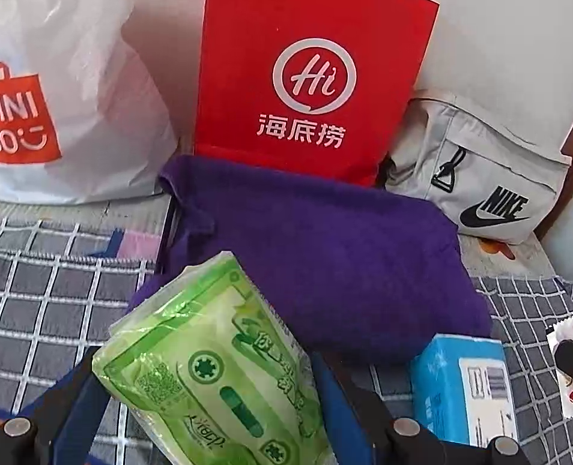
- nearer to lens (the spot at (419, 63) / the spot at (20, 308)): The spot at (20, 308).
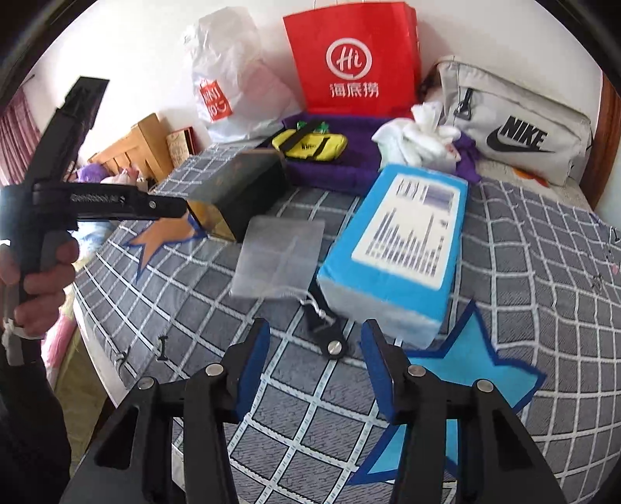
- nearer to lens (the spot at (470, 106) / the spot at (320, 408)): The spot at (320, 408).
